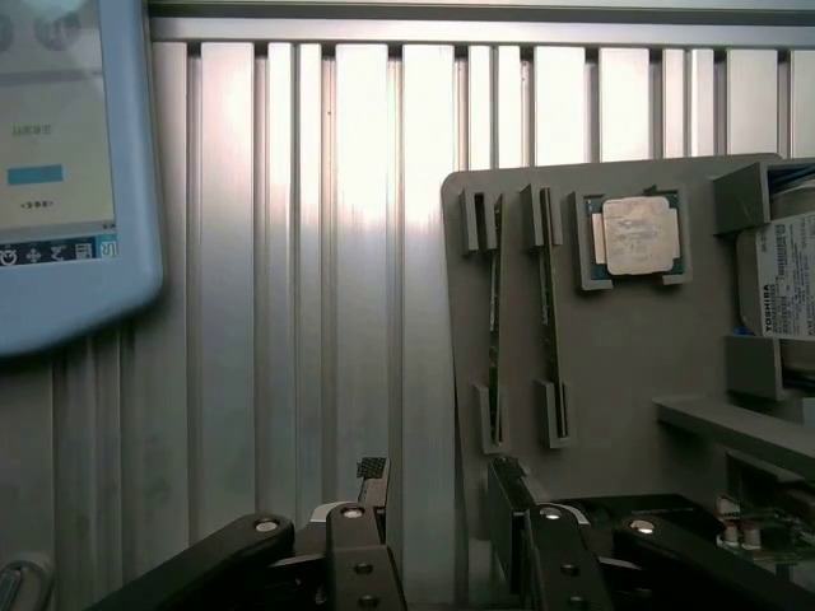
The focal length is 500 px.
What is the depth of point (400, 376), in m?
0.30
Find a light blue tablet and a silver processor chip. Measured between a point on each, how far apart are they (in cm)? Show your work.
Light blue tablet: at (80, 248), depth: about 26.2 cm
Silver processor chip: at (634, 229), depth: about 28.1 cm
Difference in the image plane: about 30.1 cm
Depth difference = 28.1 - 26.2 = 1.9 cm
Straight-line distance = sqrt(difference in the image plane^2 + depth difference^2) = sqrt(30.1^2 + 1.9^2) = 30.2 cm
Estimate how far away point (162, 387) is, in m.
0.29
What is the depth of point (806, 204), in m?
0.24
